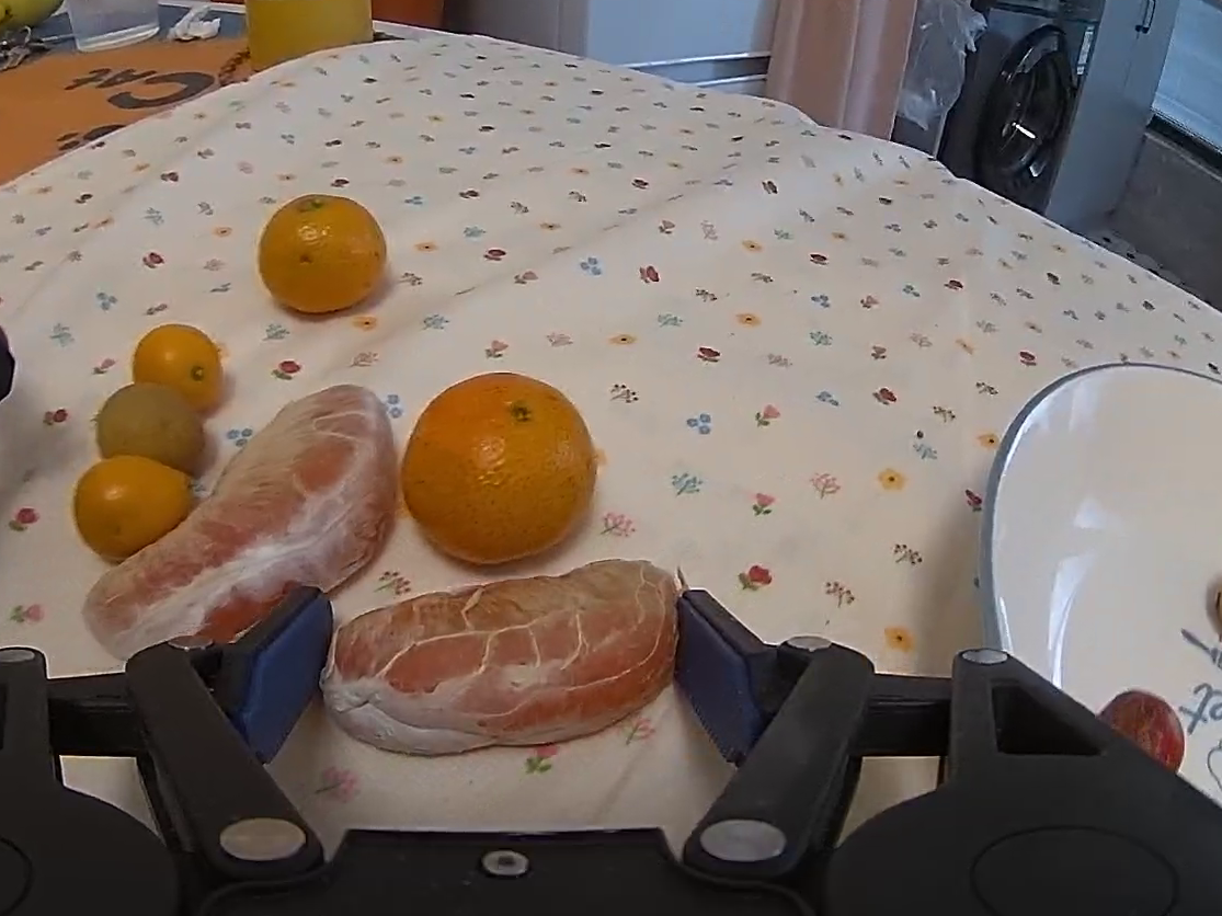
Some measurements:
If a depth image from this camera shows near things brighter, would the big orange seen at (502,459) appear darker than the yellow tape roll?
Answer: no
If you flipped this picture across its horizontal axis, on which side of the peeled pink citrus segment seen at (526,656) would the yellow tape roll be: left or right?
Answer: left
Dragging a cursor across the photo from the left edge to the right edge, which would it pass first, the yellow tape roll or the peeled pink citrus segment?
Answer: the yellow tape roll
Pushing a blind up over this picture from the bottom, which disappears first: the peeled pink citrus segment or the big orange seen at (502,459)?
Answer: the peeled pink citrus segment
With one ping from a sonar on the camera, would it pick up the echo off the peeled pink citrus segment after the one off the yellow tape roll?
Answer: no
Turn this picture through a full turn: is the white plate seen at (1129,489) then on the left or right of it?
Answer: right
